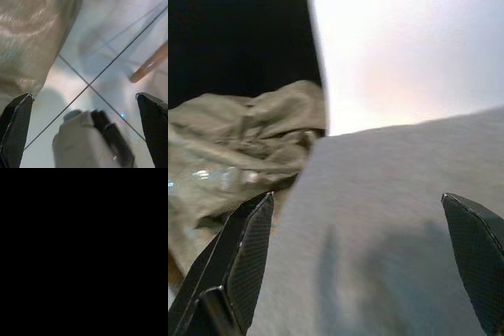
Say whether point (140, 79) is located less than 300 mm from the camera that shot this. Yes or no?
No
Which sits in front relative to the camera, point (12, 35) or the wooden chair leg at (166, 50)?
Point (12, 35)
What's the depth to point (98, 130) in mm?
193 mm
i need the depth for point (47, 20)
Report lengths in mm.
244 mm
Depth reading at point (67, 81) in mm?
479 mm
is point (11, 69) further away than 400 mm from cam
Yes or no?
No
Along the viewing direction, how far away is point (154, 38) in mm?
453 mm
